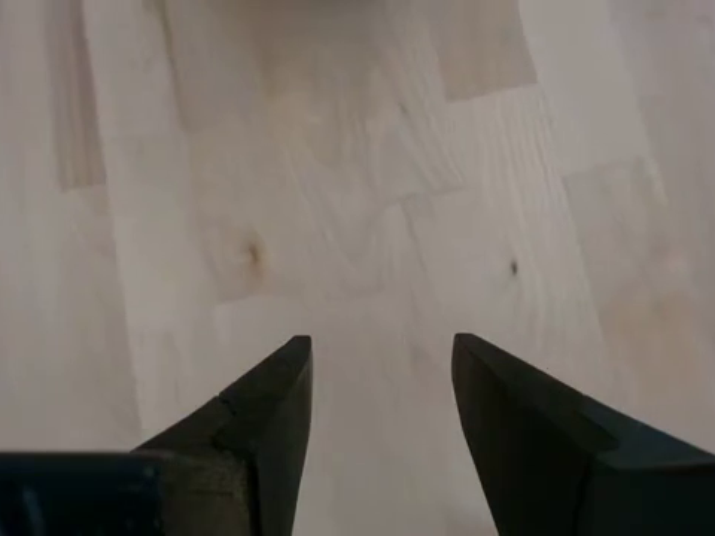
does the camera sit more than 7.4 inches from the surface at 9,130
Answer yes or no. Yes.
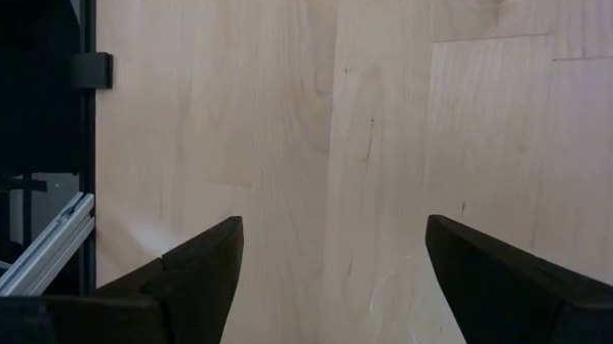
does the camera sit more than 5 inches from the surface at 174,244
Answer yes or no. Yes.
